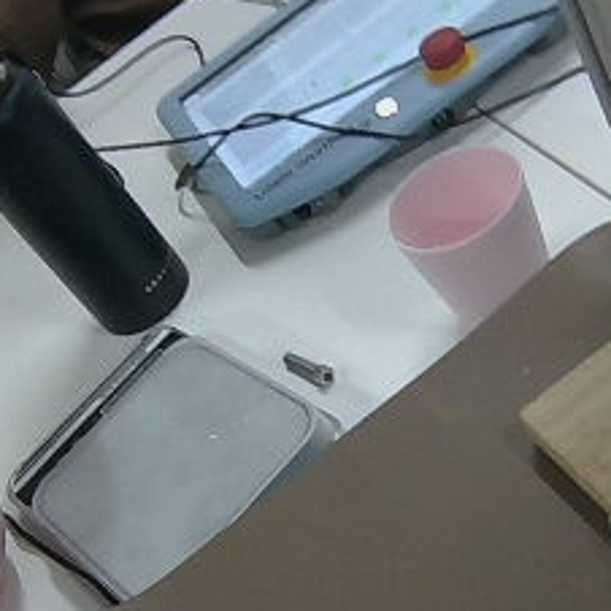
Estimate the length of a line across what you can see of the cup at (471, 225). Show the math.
Real size ~ 6.9 cm
Opposite edges: (420, 269), (523, 181)
Apparent size = sqrt((523 - 420)**2 + (269 - 181)**2) = 135 px
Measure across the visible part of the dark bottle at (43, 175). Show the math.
Real size ~ 6.7 cm
Opposite edges: (1, 211), (86, 140)
Apparent size = sqrt((86 - 1)**2 + (211 - 140)**2) = 111 px
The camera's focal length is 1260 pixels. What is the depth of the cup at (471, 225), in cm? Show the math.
Depth = focal length * real size / apparent size = 1260 * 6.9 / 135 = 64.4 cm
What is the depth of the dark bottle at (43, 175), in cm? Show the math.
Depth = focal length * real size / apparent size = 1260 * 6.7 / 111 = 76.1 cm
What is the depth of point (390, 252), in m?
0.768
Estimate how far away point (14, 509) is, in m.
0.773
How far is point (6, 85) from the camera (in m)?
0.729
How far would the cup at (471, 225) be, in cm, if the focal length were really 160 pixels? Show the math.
Depth = focal length * real size / apparent size = 160 * 6.9 / 135 = 8.2 cm
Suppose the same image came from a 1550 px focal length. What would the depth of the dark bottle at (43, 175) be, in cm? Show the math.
Depth = focal length * real size / apparent size = 1550 * 6.7 / 111 = 93.6 cm
